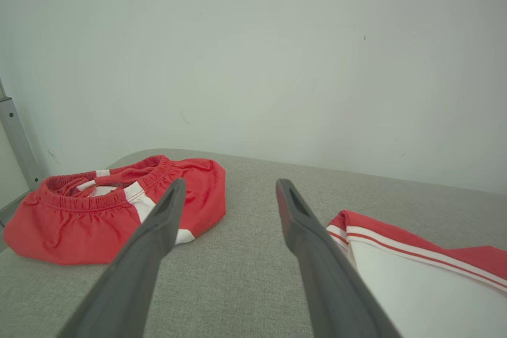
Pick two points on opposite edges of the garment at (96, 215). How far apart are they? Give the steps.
True span ≈ 22.2 cm
Endpoints: (4, 234), (224, 190)
Apparent span = √((224 − 4)² + (234 − 190)²) = 224 px
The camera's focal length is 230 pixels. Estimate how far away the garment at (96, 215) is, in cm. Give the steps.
Distance = focal length × true span ÷ apparent span = 230 × 22.2 ÷ 224 = 22.8 cm
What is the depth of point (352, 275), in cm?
5.8
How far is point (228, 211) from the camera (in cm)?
27.2
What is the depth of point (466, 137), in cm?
48.9
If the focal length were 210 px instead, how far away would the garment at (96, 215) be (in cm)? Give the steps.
Distance = focal length × true span ÷ apparent span = 210 × 22.2 ÷ 224 = 20.8 cm
